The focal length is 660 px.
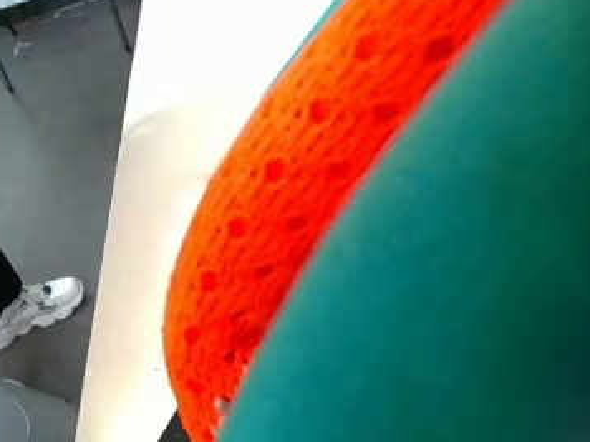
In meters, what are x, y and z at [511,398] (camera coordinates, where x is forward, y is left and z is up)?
(0.055, -0.018, -0.015)

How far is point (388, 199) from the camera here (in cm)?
5.3

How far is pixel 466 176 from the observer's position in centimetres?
5.2

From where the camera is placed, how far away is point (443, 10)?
0.205 feet

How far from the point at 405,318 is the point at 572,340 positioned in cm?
1.4

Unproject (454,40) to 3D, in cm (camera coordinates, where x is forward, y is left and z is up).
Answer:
(6.3, -1.5, 1.7)

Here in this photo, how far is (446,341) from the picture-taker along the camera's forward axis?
0.053 m

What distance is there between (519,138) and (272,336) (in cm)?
2.5

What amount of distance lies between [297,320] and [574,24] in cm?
3.0

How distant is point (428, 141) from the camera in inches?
2.04

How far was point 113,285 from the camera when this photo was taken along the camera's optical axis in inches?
12.60

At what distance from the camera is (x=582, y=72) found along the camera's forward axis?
0.050 meters

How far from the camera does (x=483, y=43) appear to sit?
0.052m

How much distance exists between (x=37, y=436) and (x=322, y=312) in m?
0.410

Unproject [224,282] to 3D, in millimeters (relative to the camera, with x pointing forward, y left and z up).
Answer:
(65, 7, -6)

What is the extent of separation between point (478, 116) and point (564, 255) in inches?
0.51

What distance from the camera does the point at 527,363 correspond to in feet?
0.179

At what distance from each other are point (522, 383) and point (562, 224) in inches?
0.53
